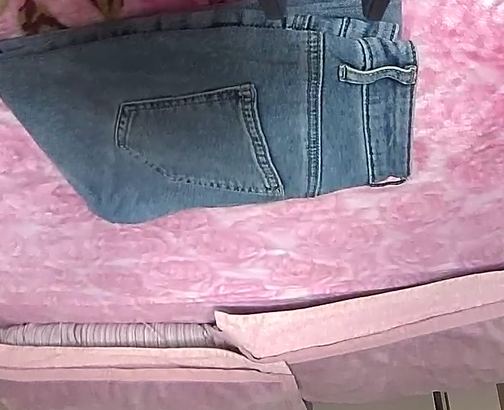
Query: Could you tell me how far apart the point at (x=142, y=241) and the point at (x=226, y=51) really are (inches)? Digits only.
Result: 16.1
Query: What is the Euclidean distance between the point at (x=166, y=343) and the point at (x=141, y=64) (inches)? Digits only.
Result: 29.9
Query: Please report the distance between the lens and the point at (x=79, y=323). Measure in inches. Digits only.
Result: 41.3
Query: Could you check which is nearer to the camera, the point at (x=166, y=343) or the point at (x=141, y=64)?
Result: point at (x=141, y=64)
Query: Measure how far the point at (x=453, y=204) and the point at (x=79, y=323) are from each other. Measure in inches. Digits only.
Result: 32.3
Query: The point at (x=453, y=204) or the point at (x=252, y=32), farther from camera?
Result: point at (x=453, y=204)
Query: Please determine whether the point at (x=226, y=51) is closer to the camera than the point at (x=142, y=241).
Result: yes
